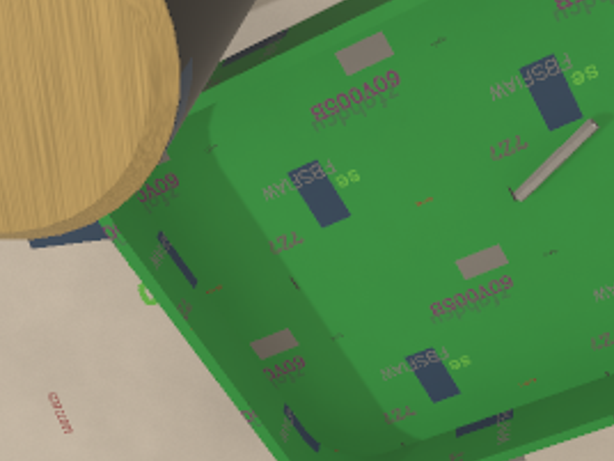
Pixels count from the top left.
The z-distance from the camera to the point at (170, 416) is 363 millimetres.
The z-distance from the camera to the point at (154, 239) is 316 millimetres.
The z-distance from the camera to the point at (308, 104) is 292 millimetres.
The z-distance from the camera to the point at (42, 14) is 174 millimetres.
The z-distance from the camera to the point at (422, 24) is 275 millimetres.
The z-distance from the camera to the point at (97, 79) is 178 millimetres.
